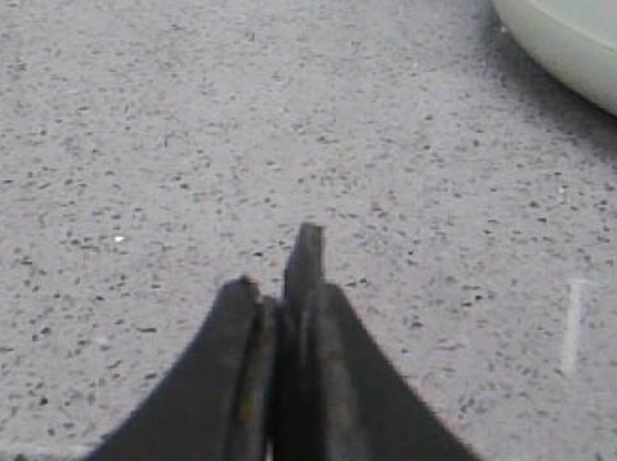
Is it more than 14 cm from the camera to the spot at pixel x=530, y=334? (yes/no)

yes

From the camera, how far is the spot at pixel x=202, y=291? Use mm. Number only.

228

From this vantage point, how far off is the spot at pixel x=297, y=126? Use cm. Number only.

29.9

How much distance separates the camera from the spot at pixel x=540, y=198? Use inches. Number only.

10.8

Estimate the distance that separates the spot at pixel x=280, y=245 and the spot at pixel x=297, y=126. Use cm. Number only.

6.6

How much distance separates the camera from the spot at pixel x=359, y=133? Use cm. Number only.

29.8

